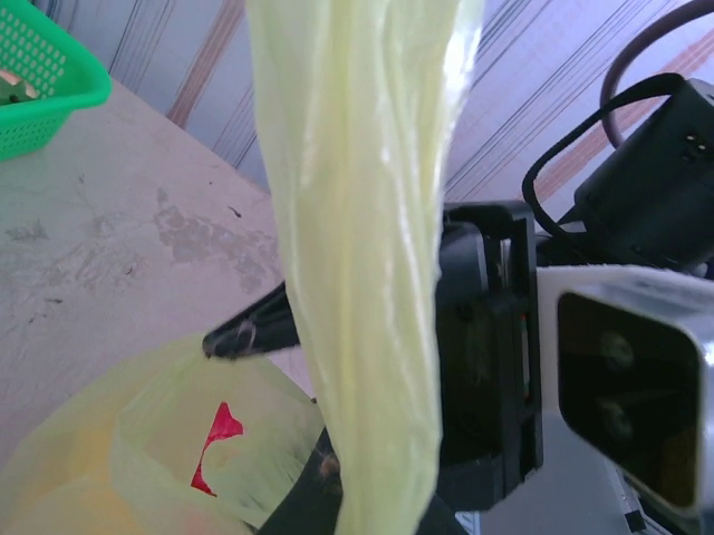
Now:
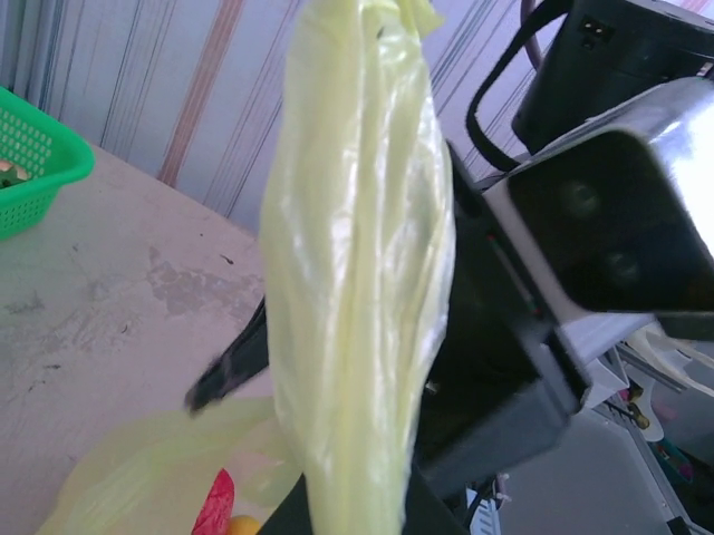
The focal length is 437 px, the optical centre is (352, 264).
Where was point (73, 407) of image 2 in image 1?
[74, 345]
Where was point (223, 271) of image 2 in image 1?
[231, 223]
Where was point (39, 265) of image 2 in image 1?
[43, 192]
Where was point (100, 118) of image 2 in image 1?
[112, 44]
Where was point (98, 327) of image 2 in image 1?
[102, 265]
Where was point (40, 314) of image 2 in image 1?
[43, 244]
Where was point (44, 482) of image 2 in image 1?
[43, 417]
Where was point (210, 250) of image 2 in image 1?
[218, 200]
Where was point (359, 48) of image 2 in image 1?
out of view
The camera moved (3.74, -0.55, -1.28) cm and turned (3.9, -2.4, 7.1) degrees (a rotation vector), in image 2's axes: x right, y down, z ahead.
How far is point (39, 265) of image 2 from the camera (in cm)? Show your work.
Match in image 1: (43, 192)
Lens distortion: small
Without the rotation = (43, 192) rotated by (-3.9, 2.4, -7.1) degrees = (67, 260)
Shift in x = 67 − 39 = 28 px
Pixels from centre = 67 − 352 = -285 px
Depth = (focal length × move right − pixels from centre × move ahead) ÷ shift = (437 × 3.74 − (-285) × (-1.28)) ÷ 28 = (1634.38 − 364.8) ÷ 28 = 1269.58 ÷ 28 = 45.3 cm
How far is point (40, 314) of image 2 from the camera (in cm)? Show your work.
Match in image 1: (43, 244)
Lens distortion: small
Without the rotation = (43, 244) rotated by (-3.9, 2.4, -7.1) degrees = (71, 310)
Shift in x = 71 − 40 = 31 px
Pixels from centre = 71 − 352 = -281 px
Depth = (focal length × move right − pixels from centre × move ahead) ÷ shift = (437 × 3.74 − (-281) × (-1.28)) ÷ 31 = (1634.38 − 359.68) ÷ 31 = 1274.7 ÷ 31 = 41.1 cm
